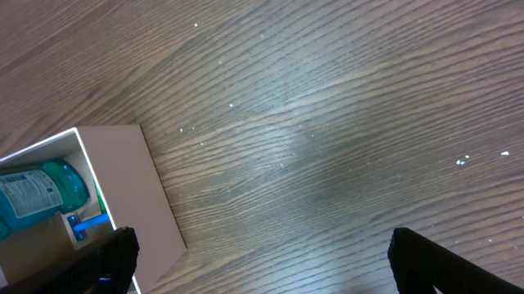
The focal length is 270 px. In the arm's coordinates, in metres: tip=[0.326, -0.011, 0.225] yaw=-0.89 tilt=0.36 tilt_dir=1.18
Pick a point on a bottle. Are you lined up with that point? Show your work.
Bottle: at (44, 190)
Going straight down, the gripper lands at: (294, 153)
Offset right in the image ~ -0.312 m
Offset up in the image ~ -0.051 m
Image right, in the arm's axes = (cos(yaw), sin(yaw)) = (cos(-0.89), sin(-0.89)) = (0.629, -0.777)
Image up, in the arm's axes = (-sin(yaw), cos(yaw)) = (0.777, 0.629)
Move = offset right * image right + offset up * image up = -0.312 * (0.629, -0.777) + (-0.051) * (0.777, 0.629) = (-0.236, 0.210) m
Goal = tip + move = (0.326, -0.011) + (-0.236, 0.210) = (0.090, 0.199) m
Distance to move = sqrt((-0.236)**2 + 0.210**2) = 0.316 m
Lined up (within 0.02 m)? 0.316 >= 0.02, so no
